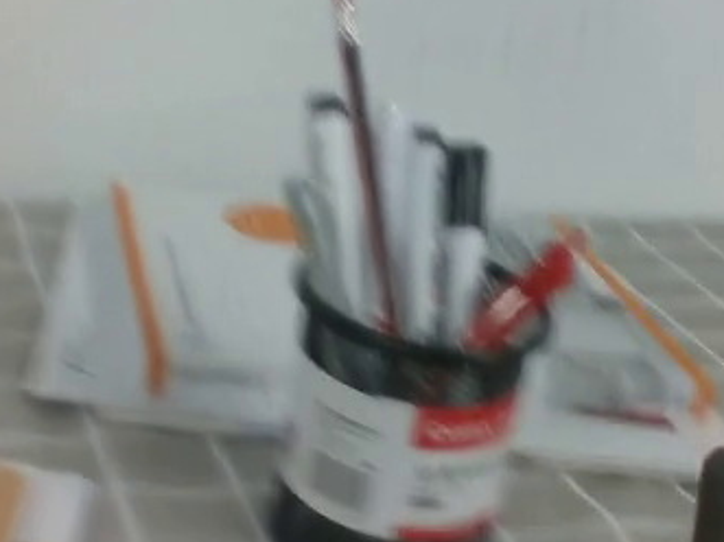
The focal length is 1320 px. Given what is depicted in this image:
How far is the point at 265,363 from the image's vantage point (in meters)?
0.551

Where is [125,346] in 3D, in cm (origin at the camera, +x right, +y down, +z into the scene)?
(-9.9, 3.2, 55.3)

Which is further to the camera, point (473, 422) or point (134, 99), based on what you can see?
point (134, 99)

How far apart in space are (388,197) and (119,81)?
30.2 centimetres

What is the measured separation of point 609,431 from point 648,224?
0.275 m

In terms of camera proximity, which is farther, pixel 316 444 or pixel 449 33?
pixel 449 33

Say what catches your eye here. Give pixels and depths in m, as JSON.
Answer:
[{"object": "pen holder", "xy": [396, 460], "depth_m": 0.431}]

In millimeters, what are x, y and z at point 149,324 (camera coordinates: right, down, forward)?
(-90, 23, 561)

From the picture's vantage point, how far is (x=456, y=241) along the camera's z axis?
46.1 cm

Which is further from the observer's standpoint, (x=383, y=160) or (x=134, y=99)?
(x=134, y=99)

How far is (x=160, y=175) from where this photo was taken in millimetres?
742

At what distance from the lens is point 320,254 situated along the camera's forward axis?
45.0cm

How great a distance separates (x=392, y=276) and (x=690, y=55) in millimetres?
440

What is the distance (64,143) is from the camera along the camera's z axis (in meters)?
0.715

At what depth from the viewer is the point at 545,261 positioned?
475 mm

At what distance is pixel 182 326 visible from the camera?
56.7cm

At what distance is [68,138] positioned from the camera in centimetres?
71.5

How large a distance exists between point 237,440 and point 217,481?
0.030 m
